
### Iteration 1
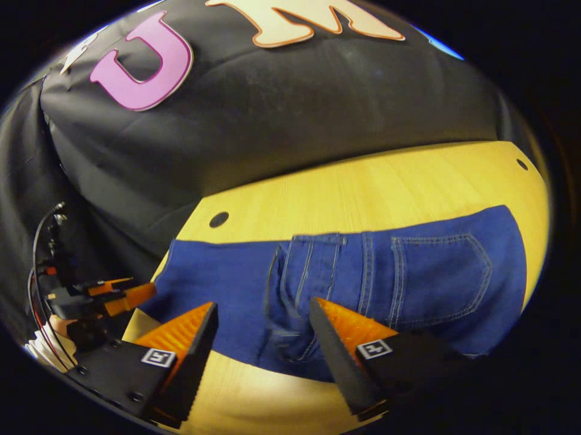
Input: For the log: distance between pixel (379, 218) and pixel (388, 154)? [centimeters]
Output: approx. 23.3 centimetres
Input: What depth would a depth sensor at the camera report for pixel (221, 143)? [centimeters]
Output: approx. 41.1 centimetres
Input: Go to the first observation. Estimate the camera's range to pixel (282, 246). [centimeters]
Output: approx. 27.4 centimetres

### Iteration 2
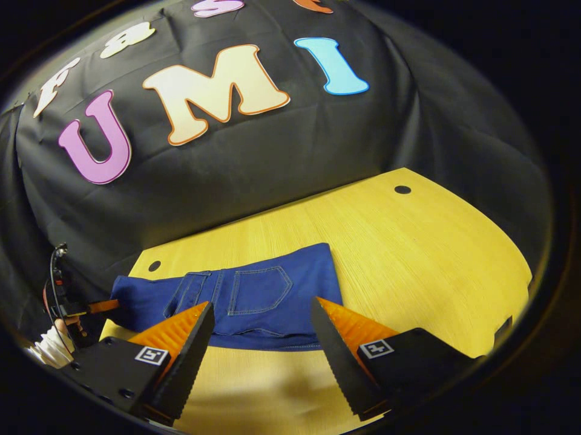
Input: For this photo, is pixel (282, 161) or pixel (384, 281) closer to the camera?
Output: pixel (384, 281)
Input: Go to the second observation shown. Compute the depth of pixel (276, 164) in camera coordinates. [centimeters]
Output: approx. 57.5 centimetres
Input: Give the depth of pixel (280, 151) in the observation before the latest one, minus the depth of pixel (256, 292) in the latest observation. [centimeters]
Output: 9.3 centimetres
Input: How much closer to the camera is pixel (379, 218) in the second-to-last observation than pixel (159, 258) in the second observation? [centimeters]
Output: 26.2 centimetres
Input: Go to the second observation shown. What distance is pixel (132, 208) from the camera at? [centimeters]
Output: approx. 50.8 centimetres
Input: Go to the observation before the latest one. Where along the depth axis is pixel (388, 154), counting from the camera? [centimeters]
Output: approx. 42.0 centimetres
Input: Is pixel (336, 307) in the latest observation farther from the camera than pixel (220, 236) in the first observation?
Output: nope
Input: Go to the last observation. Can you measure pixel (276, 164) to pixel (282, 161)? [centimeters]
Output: approx. 2.1 centimetres
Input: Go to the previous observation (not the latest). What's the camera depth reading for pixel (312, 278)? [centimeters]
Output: approx. 20.6 centimetres
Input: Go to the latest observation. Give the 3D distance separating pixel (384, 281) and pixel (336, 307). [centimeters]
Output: approx. 26.3 centimetres
